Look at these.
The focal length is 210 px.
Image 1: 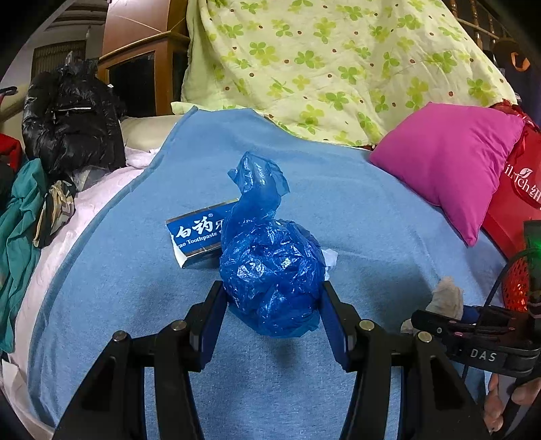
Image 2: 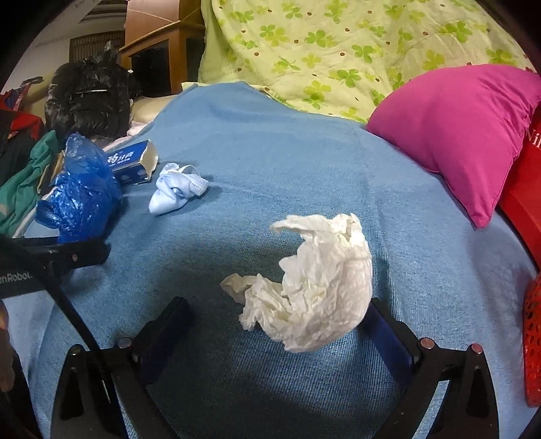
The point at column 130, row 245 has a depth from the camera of 14 centimetres.
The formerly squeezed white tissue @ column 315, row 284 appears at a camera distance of 8 centimetres.
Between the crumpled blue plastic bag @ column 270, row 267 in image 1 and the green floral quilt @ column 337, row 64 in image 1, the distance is 99 centimetres.
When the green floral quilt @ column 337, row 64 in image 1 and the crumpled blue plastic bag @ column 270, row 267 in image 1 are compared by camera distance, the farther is the green floral quilt.
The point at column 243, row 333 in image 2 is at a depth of 10 centimetres.
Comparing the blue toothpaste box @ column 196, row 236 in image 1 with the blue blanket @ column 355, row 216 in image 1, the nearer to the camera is the blue toothpaste box.
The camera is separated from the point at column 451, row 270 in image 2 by 12 centimetres.
